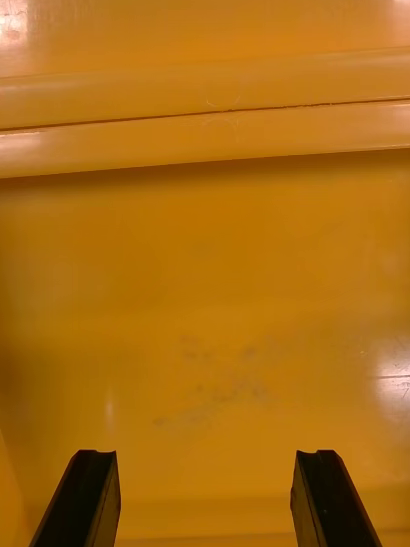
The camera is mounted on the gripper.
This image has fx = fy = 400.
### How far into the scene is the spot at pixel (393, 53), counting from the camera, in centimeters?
roughly 12.3 centimeters

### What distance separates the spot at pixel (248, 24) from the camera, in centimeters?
roughly 17.4 centimeters

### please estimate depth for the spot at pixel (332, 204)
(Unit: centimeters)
roughly 20.2 centimeters

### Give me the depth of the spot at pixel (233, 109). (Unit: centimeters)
roughly 12.6 centimeters

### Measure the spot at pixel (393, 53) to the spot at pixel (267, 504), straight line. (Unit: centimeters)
roughly 27.9 centimeters

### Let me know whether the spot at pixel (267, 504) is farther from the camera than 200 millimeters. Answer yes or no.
yes

